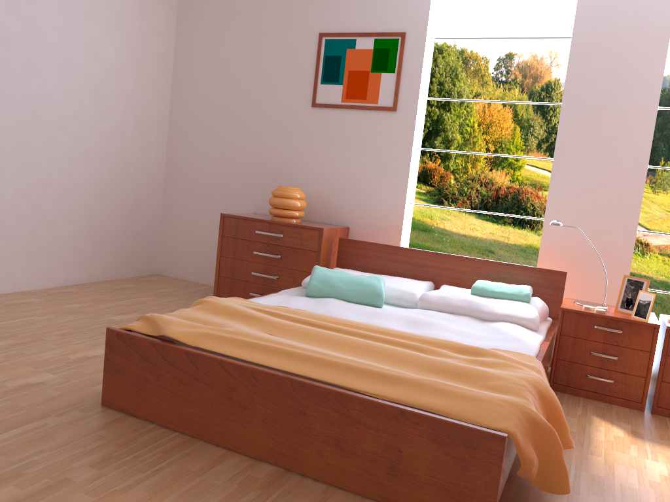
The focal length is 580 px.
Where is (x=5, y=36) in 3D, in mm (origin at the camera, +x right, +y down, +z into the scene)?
(-1929, -1259, 3398)

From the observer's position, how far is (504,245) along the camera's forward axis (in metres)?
5.68

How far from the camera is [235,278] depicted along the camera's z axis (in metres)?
4.05

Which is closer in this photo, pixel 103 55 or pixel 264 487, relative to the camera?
pixel 264 487

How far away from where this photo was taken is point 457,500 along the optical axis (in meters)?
1.59

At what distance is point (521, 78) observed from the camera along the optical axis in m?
5.53

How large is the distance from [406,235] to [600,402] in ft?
5.52

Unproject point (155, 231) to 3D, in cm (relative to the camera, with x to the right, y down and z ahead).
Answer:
(-148, -16, 478)

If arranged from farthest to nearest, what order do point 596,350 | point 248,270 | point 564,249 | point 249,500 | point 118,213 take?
point 118,213 → point 248,270 → point 564,249 → point 596,350 → point 249,500

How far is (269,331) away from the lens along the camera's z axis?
221cm

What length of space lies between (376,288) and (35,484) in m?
1.80

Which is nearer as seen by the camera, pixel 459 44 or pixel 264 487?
pixel 264 487

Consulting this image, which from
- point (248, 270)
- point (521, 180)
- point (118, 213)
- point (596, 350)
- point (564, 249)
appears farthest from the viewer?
point (521, 180)

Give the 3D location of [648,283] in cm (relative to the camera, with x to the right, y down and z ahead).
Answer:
(152, 16, 282)

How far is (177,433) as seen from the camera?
6.51 ft

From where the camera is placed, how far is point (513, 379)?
6.14ft

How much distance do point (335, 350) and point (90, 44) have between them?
10.1 feet

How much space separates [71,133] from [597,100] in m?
3.35

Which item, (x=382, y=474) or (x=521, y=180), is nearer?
(x=382, y=474)

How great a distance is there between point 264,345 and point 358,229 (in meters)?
2.18

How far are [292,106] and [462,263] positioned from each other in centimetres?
173

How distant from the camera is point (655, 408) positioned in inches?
107

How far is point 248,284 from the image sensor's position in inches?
158
